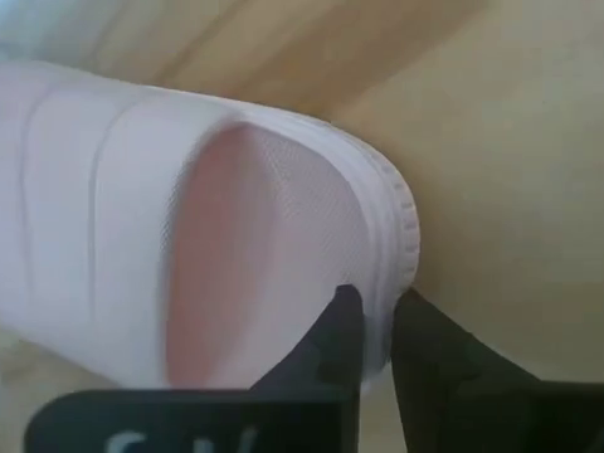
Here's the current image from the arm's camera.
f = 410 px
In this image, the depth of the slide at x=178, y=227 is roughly 10.9 centimetres.
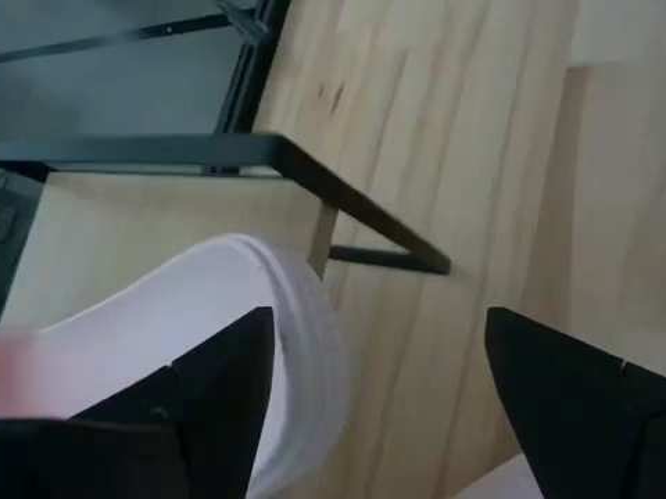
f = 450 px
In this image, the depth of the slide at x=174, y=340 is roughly 15.5 centimetres.
